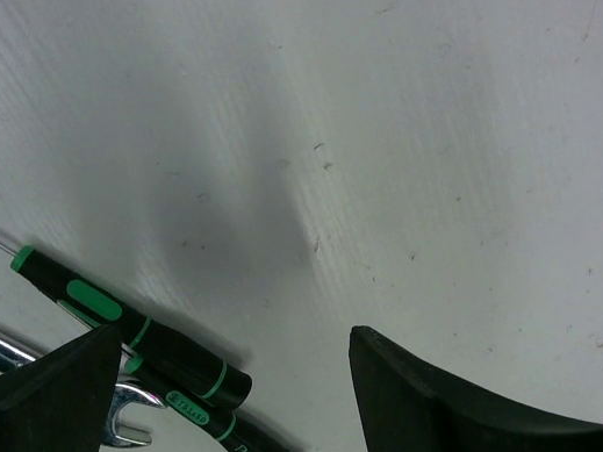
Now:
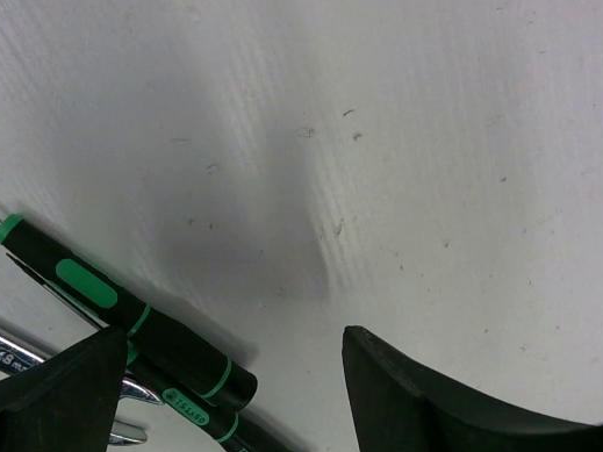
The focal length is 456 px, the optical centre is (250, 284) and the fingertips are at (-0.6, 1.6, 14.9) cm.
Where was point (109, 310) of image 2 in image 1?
[115, 323]
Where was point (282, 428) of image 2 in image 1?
[276, 427]
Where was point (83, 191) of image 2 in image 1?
[89, 222]
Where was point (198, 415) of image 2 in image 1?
[199, 415]
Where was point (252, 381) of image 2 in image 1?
[247, 380]
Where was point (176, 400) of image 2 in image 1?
[178, 402]
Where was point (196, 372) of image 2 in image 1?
[196, 372]
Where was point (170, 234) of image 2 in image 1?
[167, 255]
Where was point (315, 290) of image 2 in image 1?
[298, 301]
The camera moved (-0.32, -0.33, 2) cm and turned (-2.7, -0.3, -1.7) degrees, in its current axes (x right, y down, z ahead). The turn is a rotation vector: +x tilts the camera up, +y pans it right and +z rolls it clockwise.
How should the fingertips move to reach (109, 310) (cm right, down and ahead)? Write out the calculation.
In image 1: (115, 323)
Lens distortion: small
Corrected for the turn = (115, 323) rotated by (2.7, 0.3, 1.7) degrees = (117, 297)
Parallax in y = 297 - 310 = -13 px
Pixels from centre = 297 - 284 = 13 px
Depth = (focal length × move down - pixels from centre × move ahead) / parallax = (456 × (-0.33) - 13 × 2) / (-13) = (-150.48 - 26) / (-13) = -176.48 / (-13) = 13.6 cm
Right of the camera = (x - centre x) × depth / focal length = (109 - 250) × 13.6 / 456 = -4.2 cm
Down from the camera = (y - centre y) × depth / focal length = (310 - 284) × 13.6 / 456 = 0.8 cm
Offset = (right, down, depth) - fingertips = (-4.2, 0.8, 13.6) - (-0.6, 1.6, 14.9) = (-3.6, -0.8, -1.3) cm
Is that point where the fingertips would close? maybe
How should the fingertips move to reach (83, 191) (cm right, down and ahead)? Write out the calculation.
In image 1: (89, 222)
Lens distortion: small, but the point shifts too little to triangulate reliably
Estimated depth ≈ 13.6 cm
Right of the camera = (x - centre x) × depth / focal length = (83 - 250) × 13.6 / 456 = -5.0 cm
Down from the camera = (y - centre y) × depth / focal length = (191 - 284) × 13.6 / 456 = -2.8 cm
Offset = (right, down, depth) - fingertips = (-5.0, -2.8, 13.6) - (-0.6, 1.6, 14.9) = (-4.4, -4.4, -1.3) cm
Is that point where the fingertips would close? no
